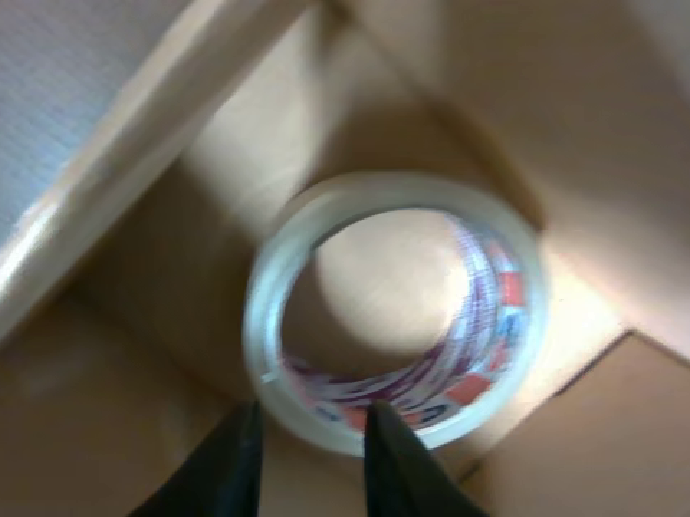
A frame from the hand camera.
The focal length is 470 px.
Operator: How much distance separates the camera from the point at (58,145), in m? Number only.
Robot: 0.141
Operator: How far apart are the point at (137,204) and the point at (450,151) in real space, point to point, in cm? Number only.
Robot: 10.9
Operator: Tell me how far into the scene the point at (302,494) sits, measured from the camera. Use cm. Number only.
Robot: 16.8
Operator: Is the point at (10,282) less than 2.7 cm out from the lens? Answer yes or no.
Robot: no
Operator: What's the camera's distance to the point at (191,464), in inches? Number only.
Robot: 2.6
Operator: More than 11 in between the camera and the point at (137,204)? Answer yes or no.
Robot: no
